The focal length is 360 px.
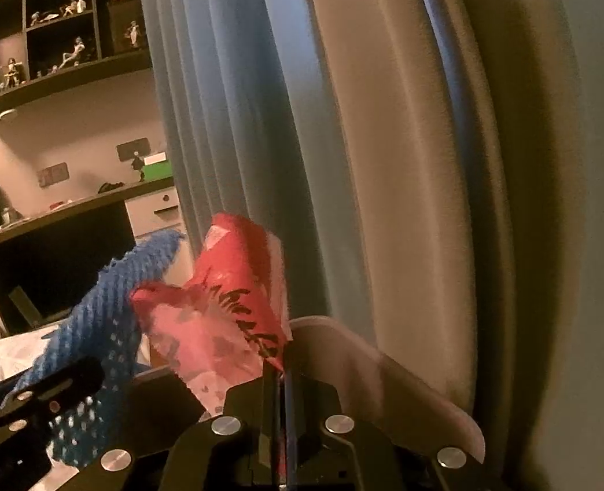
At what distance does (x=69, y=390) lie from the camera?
115mm

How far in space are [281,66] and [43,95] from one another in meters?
1.53

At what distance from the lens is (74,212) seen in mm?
1141

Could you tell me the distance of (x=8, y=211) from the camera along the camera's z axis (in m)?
1.32

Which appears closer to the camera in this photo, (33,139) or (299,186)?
(299,186)

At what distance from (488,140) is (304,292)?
496 mm

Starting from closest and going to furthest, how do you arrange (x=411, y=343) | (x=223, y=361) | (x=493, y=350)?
(x=223, y=361) → (x=493, y=350) → (x=411, y=343)

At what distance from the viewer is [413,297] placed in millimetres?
346

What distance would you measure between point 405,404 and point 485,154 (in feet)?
0.62

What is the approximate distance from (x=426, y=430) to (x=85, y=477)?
0.23m

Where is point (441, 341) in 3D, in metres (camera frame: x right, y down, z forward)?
(0.126, 0.084, 0.296)

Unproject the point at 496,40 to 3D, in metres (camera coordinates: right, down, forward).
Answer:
(0.160, -0.169, 0.225)

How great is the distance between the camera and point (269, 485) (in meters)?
0.06

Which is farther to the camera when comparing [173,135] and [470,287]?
[173,135]

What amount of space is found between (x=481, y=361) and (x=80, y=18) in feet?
6.13

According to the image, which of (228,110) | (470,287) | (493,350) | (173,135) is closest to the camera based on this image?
(470,287)

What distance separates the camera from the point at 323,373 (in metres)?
0.34

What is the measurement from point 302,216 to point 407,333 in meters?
0.32

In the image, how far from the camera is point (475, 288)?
243 mm

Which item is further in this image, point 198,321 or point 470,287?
point 470,287

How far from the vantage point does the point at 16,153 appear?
1.34 m

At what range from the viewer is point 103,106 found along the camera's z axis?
153.5cm

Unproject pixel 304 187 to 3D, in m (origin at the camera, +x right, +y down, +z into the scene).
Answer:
(0.005, -0.100, 0.618)
